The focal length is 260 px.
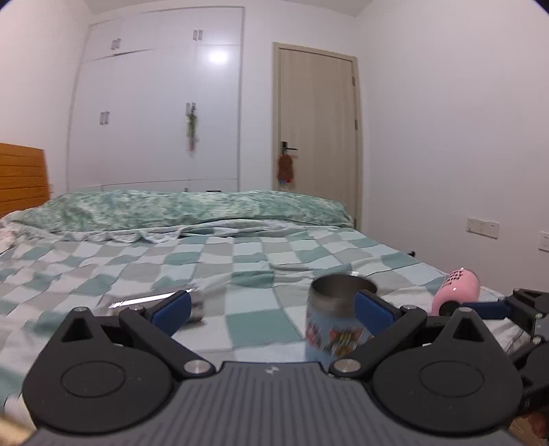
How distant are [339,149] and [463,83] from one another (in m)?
1.354

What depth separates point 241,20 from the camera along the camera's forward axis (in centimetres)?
188.1

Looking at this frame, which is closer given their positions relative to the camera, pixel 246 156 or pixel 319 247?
pixel 319 247

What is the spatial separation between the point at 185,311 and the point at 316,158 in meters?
2.299

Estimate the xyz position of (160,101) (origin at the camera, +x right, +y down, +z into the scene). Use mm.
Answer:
(-985, -1127, 1898)

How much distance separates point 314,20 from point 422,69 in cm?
135.4

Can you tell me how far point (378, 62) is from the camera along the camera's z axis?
1.894 m

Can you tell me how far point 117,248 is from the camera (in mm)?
772

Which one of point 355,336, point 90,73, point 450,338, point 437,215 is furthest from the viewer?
point 90,73

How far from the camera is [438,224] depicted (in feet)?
4.996

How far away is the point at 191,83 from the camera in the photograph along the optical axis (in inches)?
75.79

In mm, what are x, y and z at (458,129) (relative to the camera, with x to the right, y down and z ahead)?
(1187, -644, 1231)

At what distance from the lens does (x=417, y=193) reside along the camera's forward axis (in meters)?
1.719

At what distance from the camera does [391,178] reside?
2.011m

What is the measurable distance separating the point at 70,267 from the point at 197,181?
1.611 metres

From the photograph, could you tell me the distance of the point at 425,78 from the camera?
140.5 cm

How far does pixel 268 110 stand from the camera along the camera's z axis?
2110 millimetres

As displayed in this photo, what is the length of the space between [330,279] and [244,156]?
2.001 m

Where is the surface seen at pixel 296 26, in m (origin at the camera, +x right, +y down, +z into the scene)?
(0.241, -2.057, 1.999)

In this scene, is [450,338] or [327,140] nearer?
[450,338]

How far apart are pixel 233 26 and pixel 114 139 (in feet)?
5.078

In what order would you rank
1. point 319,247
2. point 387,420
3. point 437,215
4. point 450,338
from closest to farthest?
point 387,420 → point 450,338 → point 319,247 → point 437,215
